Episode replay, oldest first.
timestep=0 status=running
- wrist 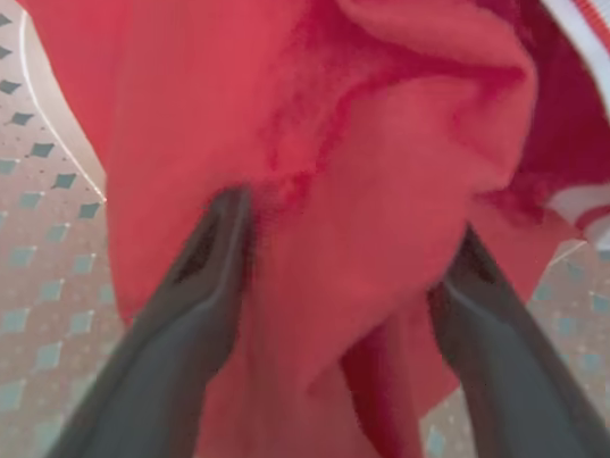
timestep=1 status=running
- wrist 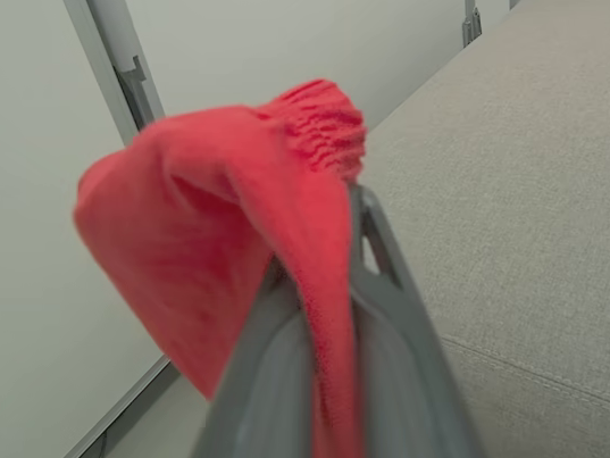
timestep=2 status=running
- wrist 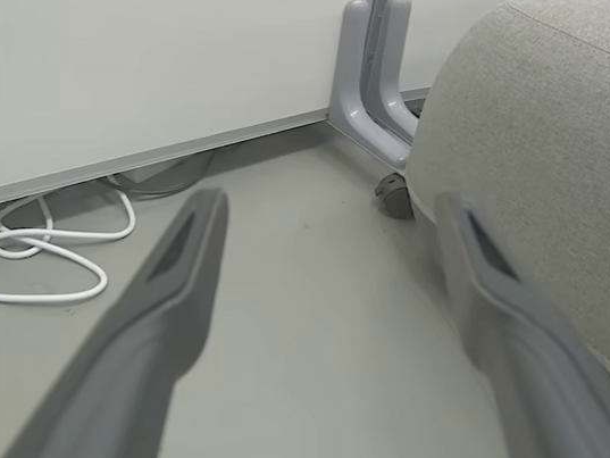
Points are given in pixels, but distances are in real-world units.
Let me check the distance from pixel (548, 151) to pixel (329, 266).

311 mm.

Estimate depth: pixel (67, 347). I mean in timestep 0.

146 mm.

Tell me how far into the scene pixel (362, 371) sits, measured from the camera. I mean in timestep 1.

74 mm.

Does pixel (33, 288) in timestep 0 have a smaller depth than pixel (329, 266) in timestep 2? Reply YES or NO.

YES.

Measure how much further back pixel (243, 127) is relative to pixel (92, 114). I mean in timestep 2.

129 mm.

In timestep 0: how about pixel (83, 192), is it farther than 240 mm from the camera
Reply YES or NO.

NO.

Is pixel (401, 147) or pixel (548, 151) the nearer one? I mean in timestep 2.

Pixel (548, 151).

